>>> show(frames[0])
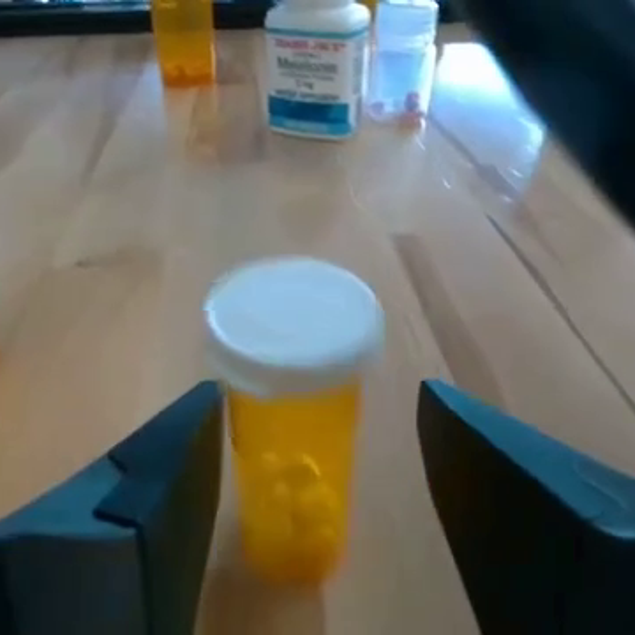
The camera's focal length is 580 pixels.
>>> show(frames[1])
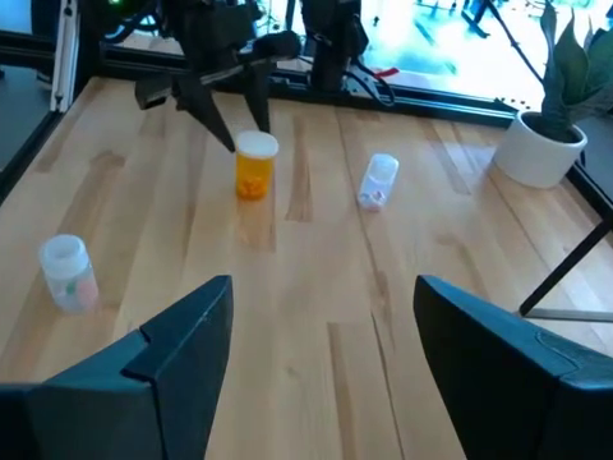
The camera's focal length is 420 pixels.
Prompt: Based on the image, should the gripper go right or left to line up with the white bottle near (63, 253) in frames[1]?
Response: Left.

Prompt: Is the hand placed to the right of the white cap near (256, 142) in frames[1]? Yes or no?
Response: Yes.

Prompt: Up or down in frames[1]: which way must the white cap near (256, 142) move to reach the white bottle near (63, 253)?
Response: Down.

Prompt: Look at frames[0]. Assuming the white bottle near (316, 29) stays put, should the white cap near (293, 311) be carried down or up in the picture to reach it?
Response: Up.

